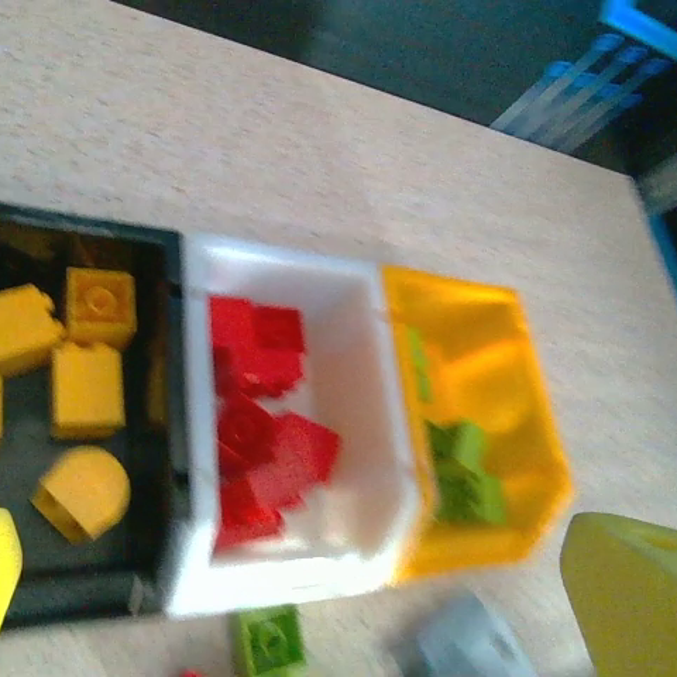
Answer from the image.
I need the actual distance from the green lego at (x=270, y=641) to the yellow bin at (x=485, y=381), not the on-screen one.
Roughly 22.6 centimetres.

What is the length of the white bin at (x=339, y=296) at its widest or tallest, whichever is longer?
Roughly 18.4 centimetres.

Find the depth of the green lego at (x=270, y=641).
Roughly 28.1 centimetres.

